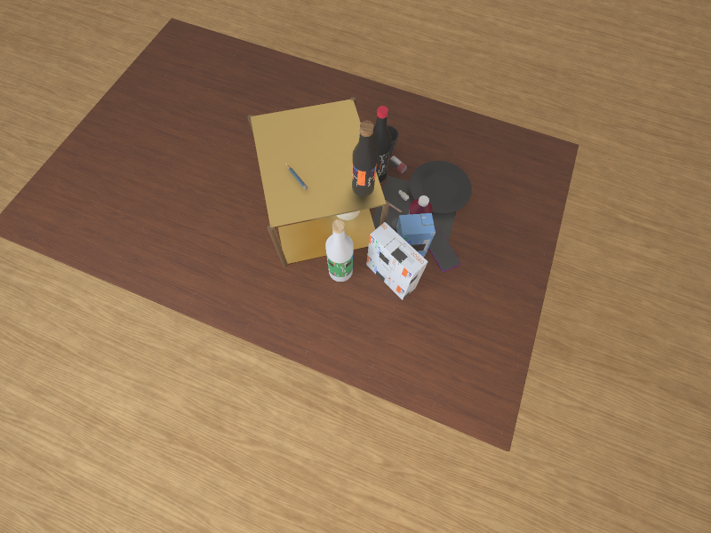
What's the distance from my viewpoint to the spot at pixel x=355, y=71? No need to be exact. 2.5 m
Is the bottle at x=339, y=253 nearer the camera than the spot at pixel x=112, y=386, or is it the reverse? the bottle at x=339, y=253
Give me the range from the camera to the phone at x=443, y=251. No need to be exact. 1.2 m
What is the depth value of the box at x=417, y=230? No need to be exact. 1.1 m
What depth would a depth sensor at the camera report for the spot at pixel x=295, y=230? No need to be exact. 1.3 m
